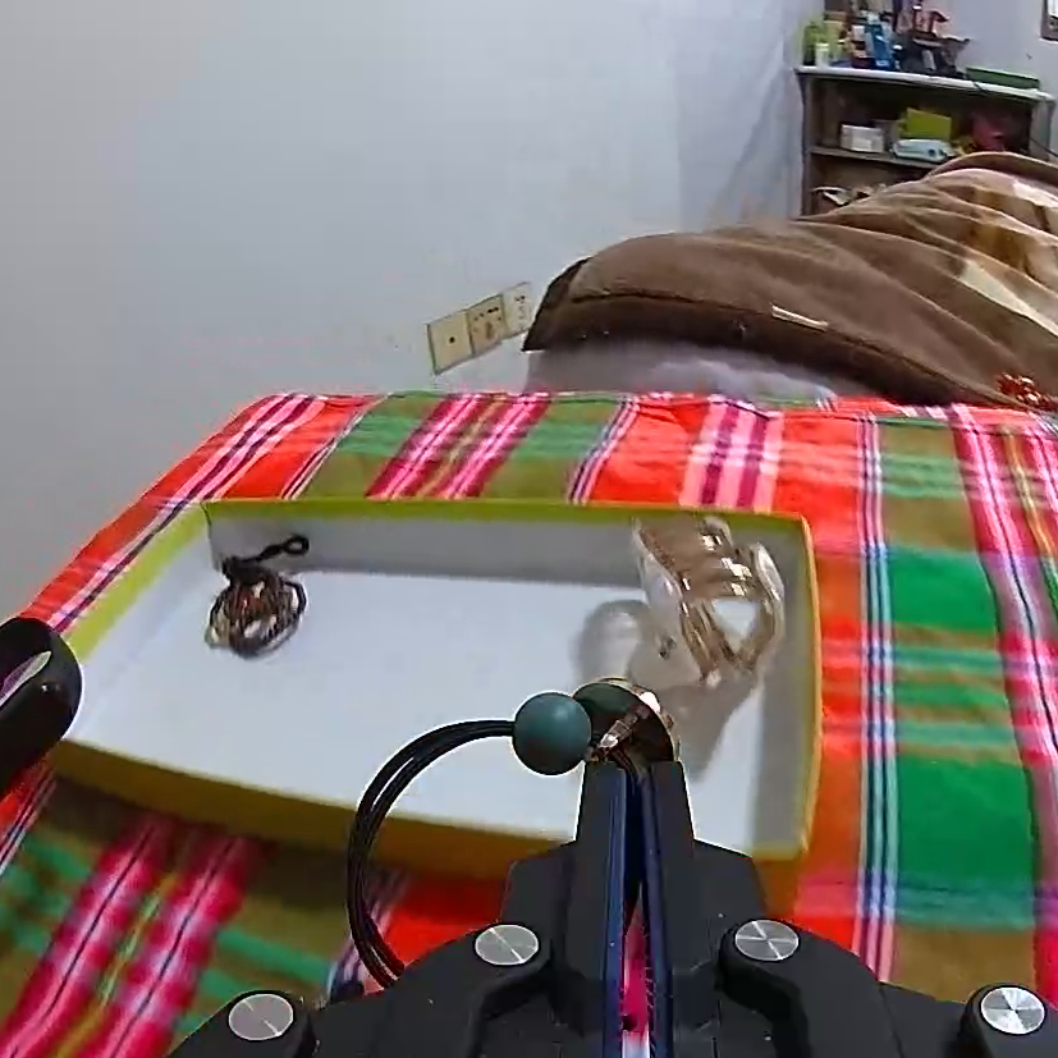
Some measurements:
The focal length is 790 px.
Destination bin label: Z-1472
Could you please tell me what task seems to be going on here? Placing hair accessories in a box
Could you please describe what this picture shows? A black gripper holds a dark elastic loop with a round bead over a shallow, white-lined open box containing a claw-like clip and a bundle of dark bands, on a colourful plaid cloth with a bed and shelves behind.
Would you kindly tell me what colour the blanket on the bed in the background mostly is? Mostly brown
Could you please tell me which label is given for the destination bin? The destination bin label is Z-1472.
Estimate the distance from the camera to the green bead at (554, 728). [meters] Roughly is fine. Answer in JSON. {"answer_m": 0.12}
